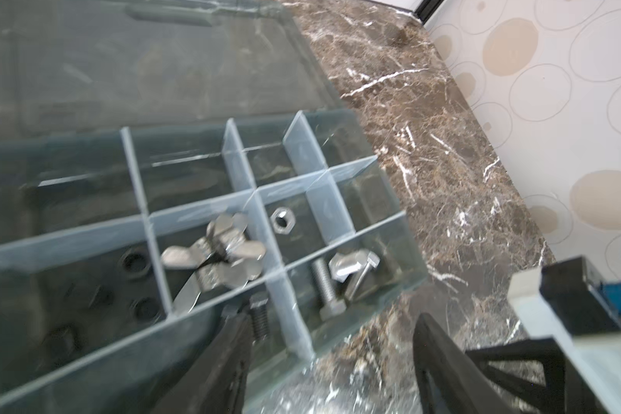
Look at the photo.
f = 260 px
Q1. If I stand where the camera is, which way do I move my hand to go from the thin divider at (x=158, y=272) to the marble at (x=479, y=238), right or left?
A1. right

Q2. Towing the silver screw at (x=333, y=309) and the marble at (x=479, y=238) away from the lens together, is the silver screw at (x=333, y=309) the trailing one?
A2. yes

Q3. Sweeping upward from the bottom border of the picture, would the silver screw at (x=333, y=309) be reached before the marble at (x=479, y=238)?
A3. yes

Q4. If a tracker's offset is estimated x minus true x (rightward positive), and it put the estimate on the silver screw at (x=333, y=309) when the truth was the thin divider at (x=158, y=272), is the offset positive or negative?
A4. positive

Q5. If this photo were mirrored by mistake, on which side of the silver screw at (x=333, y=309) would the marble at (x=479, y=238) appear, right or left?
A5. left

